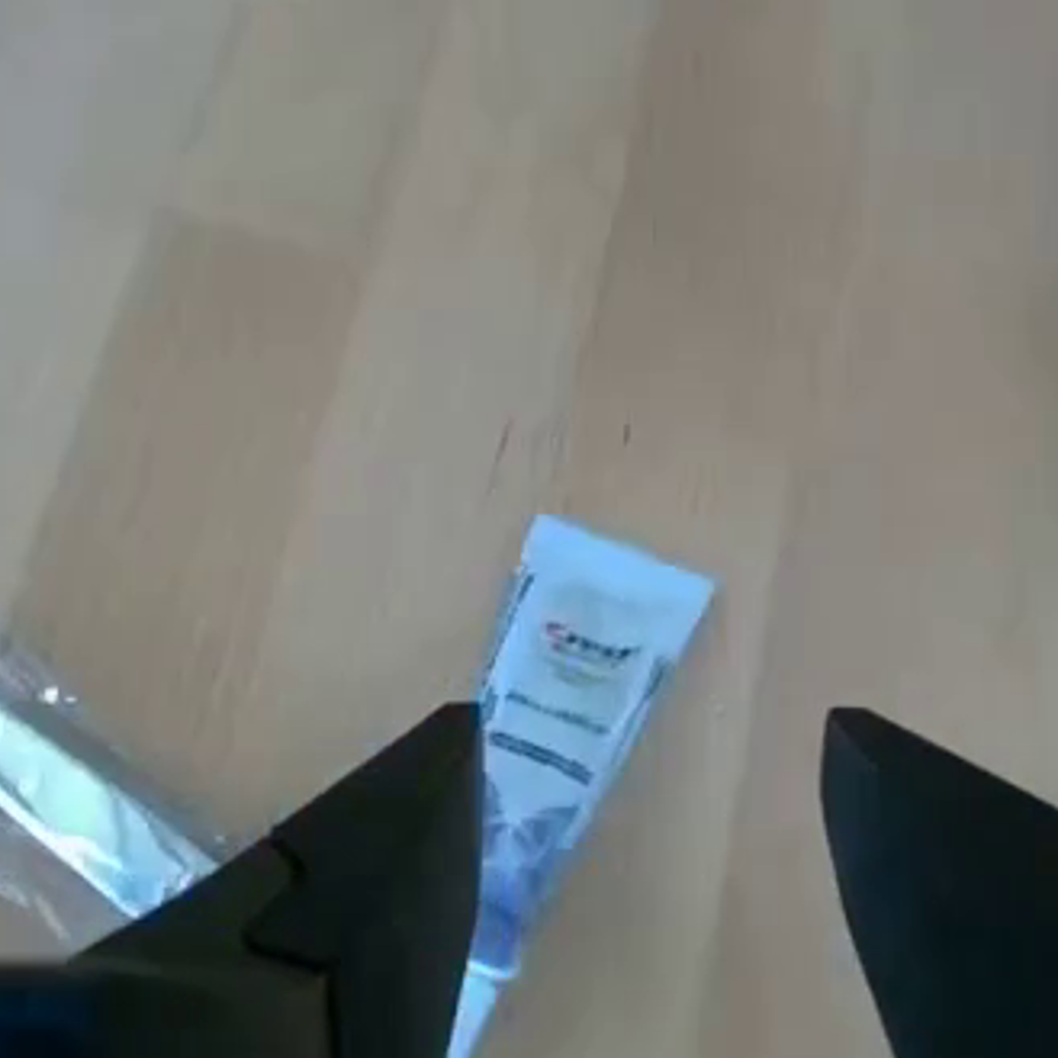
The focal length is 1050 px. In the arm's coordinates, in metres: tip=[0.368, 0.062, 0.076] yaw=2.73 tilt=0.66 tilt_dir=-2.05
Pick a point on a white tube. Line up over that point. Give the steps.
White tube: at (574, 696)
Where the gripper would land: (606, 806)
Error right in the image ~ -0.005 m
Error up in the image ~ 0.020 m
Image right, in the arm's axes = (cos(yaw), sin(yaw)) = (cos(2.73), sin(2.73)) = (-0.916, 0.400)
Image up, in the arm's axes = (-sin(yaw), cos(yaw)) = (-0.400, -0.916)
Move = error right * image right + error up * image up = -0.005 * (-0.916, 0.400) + 0.020 * (-0.400, -0.916) = (-0.003, -0.020) m
Goal = tip + move = (0.368, 0.062) + (-0.003, -0.020) = (0.365, 0.042) m
Length of the move = sqrt((-0.003)**2 + (-0.020)**2) = 0.02022 m
Lined up to begin with (within 0.02 m)? 0.02022 >= 0.02, so no
